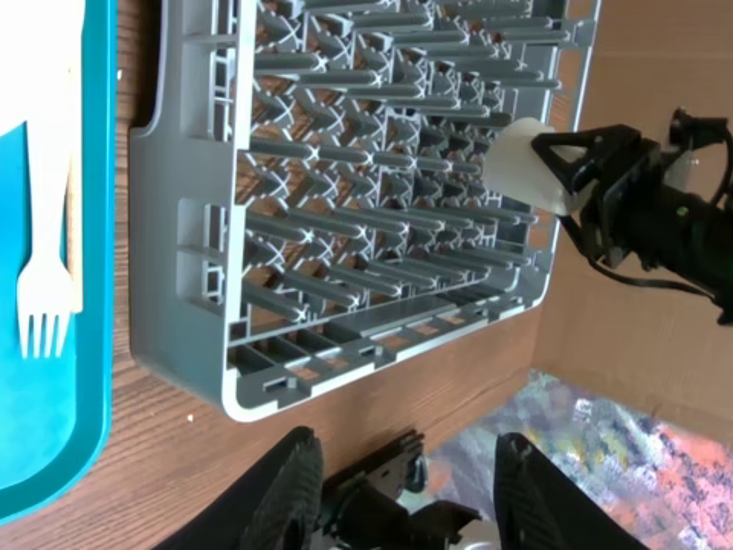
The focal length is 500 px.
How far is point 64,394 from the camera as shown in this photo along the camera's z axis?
1.060 feet

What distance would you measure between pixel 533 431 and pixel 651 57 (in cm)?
71.9

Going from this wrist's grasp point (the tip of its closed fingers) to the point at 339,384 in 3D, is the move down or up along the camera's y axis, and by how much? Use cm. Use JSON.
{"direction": "down", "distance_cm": 4.6}

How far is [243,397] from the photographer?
1.044ft

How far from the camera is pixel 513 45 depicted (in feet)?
1.908

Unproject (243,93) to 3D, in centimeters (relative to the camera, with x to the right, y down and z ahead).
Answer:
(-6.2, -9.2, 25.7)

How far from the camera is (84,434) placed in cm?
33.2

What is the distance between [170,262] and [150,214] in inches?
1.29

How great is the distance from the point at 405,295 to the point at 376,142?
0.175 meters

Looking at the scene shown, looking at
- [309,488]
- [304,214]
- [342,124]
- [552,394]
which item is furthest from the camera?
[552,394]

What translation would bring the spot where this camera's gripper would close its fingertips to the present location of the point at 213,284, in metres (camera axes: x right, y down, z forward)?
(-0.093, -0.028, 0.194)

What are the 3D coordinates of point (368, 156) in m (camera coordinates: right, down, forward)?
(0.002, -0.084, 0.353)

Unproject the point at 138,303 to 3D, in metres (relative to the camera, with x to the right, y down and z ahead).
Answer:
(-0.148, 0.019, 0.338)

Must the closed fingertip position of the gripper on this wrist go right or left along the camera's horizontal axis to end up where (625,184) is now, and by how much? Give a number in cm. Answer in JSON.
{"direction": "right", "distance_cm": 18.9}

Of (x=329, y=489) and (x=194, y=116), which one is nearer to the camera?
(x=194, y=116)

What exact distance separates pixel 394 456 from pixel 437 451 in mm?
592

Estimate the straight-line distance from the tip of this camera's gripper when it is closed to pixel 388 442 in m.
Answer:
0.563

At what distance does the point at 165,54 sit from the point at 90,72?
4.1 centimetres

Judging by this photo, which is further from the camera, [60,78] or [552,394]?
[552,394]

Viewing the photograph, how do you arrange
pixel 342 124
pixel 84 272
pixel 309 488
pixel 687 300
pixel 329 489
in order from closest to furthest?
pixel 309 488 < pixel 84 272 < pixel 342 124 < pixel 329 489 < pixel 687 300

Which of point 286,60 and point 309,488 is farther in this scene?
point 286,60

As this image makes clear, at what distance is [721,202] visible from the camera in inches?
13.92

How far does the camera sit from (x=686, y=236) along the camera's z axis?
33.2 cm

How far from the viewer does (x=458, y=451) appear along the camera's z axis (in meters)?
1.113

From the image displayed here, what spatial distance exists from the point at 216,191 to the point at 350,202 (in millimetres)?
201

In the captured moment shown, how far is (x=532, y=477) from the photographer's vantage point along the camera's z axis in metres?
0.070

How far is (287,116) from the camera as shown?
1.242 feet
